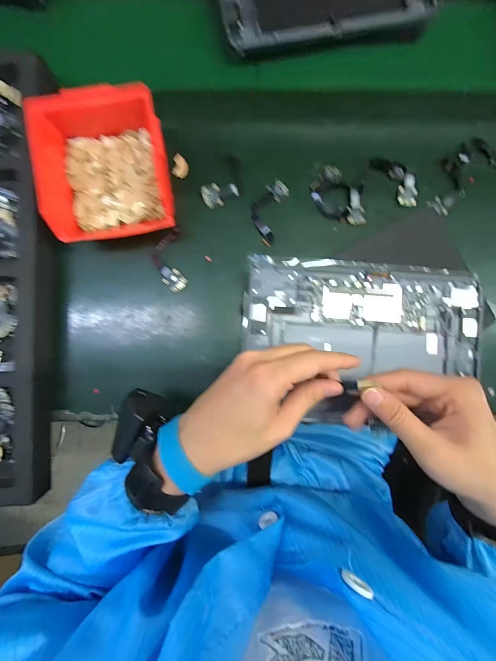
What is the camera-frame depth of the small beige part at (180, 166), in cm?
34.9
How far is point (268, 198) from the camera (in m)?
0.343
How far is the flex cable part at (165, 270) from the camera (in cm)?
34.3
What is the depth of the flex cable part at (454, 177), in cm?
35.3
